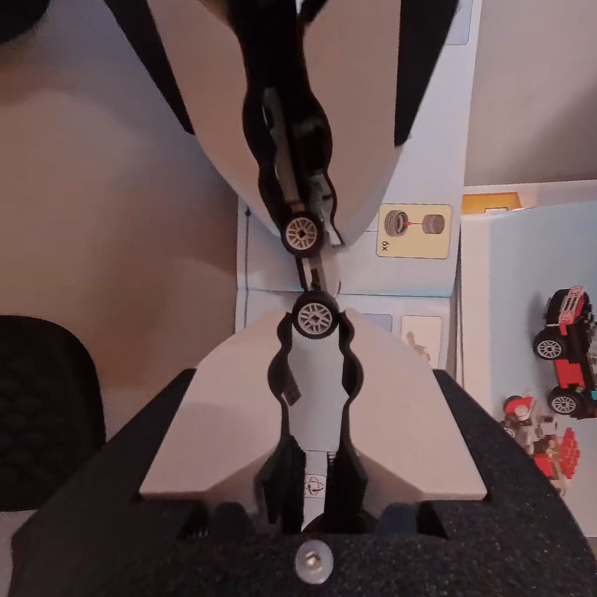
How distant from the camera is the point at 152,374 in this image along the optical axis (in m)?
0.21

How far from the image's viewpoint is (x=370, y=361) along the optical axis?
9.5 cm

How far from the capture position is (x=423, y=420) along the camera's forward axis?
0.07 m

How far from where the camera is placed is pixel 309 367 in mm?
200

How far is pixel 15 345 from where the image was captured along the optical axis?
0.20 metres

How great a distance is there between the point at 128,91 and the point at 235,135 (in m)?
0.13

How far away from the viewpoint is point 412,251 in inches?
7.44

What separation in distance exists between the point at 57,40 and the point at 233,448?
26.0 cm

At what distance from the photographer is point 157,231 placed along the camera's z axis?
0.21 meters

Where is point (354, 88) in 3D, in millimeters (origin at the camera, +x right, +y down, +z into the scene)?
(17, -60, 102)

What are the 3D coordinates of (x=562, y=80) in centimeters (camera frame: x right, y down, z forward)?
(14.0, -11.3, 17.8)

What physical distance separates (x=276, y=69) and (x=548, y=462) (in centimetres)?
24.8

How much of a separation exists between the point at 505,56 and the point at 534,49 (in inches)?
0.57

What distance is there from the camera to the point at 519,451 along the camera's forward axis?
66 millimetres

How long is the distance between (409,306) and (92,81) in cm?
22.5

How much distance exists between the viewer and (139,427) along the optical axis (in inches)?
2.99

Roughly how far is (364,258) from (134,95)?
0.16m

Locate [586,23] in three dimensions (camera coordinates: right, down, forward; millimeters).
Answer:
(149, -140, 176)
